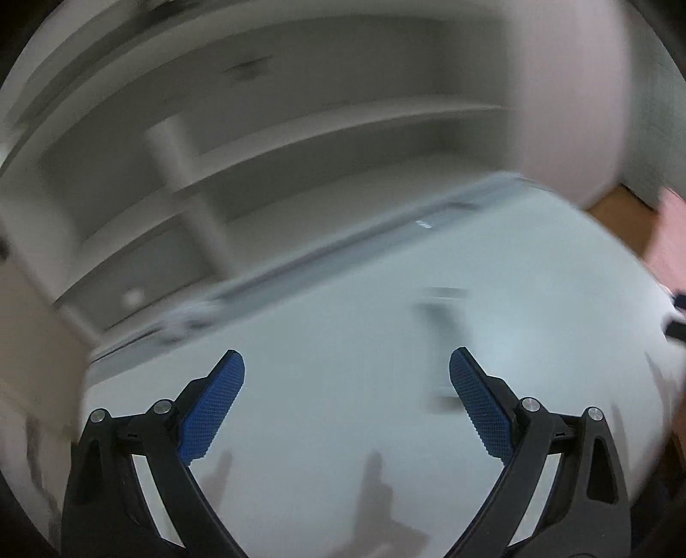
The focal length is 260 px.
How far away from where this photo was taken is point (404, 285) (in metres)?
0.248

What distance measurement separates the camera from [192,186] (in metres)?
0.206

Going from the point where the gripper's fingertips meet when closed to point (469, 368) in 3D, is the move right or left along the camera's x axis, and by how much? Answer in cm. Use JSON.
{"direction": "right", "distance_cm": 4.9}

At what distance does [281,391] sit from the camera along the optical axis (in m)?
0.193

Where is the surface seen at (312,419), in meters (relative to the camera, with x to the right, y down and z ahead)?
(-0.023, 0.103, 0.174)

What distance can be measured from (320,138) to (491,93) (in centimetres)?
33.7

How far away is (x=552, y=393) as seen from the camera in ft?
0.475

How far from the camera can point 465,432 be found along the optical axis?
0.147m

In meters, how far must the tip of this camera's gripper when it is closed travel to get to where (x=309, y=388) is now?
0.084

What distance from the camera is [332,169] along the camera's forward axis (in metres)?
0.407

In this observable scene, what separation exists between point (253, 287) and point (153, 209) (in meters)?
0.160

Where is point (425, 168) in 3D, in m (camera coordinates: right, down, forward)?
(0.141, -0.190, 0.411)

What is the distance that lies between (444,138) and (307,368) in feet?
1.584

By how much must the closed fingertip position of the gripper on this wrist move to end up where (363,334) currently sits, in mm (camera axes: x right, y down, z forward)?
(17, 12, 88)

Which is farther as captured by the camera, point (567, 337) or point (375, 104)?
point (375, 104)

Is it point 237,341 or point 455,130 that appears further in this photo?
point 455,130

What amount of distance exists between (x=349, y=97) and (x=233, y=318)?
0.348 meters

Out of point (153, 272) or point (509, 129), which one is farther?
point (509, 129)

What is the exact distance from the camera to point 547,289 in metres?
0.209

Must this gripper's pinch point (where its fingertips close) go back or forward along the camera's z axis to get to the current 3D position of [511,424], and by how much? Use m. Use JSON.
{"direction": "back", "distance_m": 0.071}

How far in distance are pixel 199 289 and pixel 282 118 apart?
25.7 cm

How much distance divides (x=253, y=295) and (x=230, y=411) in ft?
0.421

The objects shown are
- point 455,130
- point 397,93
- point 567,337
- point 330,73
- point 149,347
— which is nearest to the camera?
point 567,337

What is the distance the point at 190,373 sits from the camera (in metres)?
0.213

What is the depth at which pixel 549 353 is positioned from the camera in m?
0.168

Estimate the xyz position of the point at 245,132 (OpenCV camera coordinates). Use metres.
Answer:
(-0.137, -0.204, 0.308)

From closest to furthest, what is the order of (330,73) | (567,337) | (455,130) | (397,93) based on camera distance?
(567,337), (330,73), (397,93), (455,130)
